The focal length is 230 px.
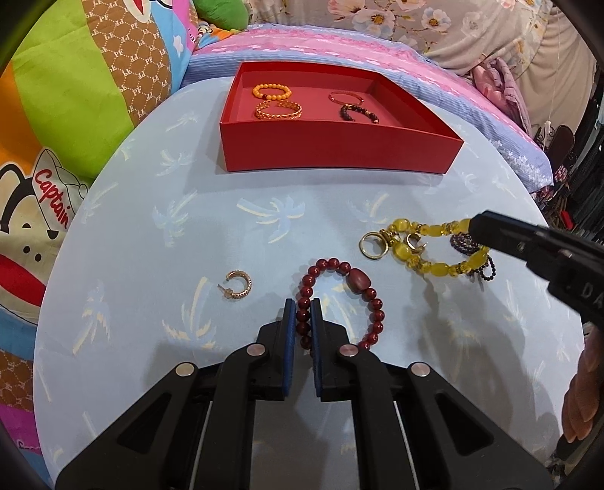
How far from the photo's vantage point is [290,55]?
0.376 metres

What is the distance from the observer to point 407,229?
17.3 cm

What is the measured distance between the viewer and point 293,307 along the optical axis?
113 mm

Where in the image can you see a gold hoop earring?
(237, 285)

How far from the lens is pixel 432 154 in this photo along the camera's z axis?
199mm

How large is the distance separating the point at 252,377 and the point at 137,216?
165 mm

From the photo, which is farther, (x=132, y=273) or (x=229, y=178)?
(x=229, y=178)

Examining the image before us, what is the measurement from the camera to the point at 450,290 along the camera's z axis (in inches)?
5.95

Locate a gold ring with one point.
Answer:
[372, 245]

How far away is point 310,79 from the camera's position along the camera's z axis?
31.9cm

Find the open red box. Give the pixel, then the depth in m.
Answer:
[340, 151], 0.189 m

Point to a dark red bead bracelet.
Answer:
(355, 281)

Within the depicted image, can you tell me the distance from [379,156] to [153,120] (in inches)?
12.05

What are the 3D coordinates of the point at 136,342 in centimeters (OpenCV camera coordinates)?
(-10.3, 6.1, 10.9)

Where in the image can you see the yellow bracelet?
(430, 264)

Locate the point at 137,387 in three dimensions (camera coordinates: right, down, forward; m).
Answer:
(-0.099, 0.086, 0.093)

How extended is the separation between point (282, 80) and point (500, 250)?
0.380m

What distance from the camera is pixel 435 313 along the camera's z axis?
0.140 metres

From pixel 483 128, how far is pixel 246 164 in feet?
2.140

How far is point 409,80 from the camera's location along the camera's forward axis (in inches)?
15.76

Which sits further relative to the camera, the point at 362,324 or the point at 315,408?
the point at 362,324

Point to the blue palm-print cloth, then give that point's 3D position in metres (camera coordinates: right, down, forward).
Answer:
[189, 226], at (-0.084, -0.014, 0.158)

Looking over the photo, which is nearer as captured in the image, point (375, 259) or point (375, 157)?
point (375, 259)
